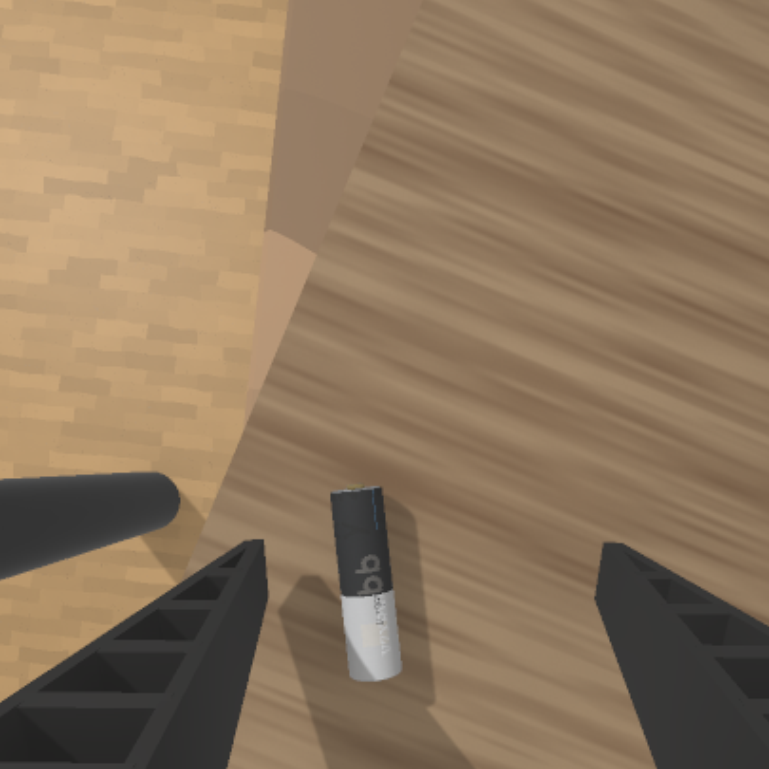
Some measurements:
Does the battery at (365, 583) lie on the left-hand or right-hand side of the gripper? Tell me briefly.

Left, judging by the image.

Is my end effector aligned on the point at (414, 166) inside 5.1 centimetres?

No

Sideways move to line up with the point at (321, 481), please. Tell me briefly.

3.1 centimetres left to line up with the point at (321, 481).

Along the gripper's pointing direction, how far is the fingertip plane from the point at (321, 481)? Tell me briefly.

About 1.9 centimetres along the axis.

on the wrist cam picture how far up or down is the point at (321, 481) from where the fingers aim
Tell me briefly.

I'd say 1.7 centimetres up.

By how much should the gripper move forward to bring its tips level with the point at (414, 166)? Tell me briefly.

5.6 centimetres in the pointing direction.

